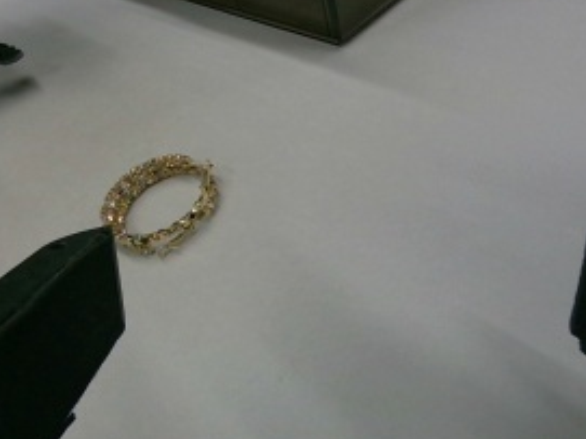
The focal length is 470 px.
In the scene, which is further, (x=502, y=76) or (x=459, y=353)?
(x=502, y=76)

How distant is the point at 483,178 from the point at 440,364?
0.220ft

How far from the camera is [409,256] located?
0.14 meters

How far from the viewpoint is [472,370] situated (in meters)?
0.12

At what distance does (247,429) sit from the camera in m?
0.12

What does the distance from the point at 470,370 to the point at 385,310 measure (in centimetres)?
2.7

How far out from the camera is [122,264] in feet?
0.56

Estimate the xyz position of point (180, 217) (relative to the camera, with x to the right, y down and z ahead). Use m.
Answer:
(-0.043, -0.001, 0.180)

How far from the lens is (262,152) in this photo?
0.631ft

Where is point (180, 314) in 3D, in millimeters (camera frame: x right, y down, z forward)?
(-36, 30, 152)

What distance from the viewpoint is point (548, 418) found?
108 mm

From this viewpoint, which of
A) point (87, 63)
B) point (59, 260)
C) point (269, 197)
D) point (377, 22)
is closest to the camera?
point (59, 260)

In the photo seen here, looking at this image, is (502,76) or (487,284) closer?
(487,284)

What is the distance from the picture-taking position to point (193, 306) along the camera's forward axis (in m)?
0.15

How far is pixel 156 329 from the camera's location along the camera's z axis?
15.1 cm

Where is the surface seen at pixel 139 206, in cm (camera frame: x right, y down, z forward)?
(-6.1, -0.5, 19.0)

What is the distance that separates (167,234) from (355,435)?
0.307 ft

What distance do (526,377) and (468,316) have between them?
20mm

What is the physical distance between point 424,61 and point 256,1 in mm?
103

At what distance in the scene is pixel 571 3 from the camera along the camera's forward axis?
20.6cm

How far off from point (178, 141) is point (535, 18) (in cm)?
16.9

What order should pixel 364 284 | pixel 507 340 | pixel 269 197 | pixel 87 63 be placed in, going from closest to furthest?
1. pixel 507 340
2. pixel 364 284
3. pixel 269 197
4. pixel 87 63

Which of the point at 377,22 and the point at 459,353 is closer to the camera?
the point at 459,353
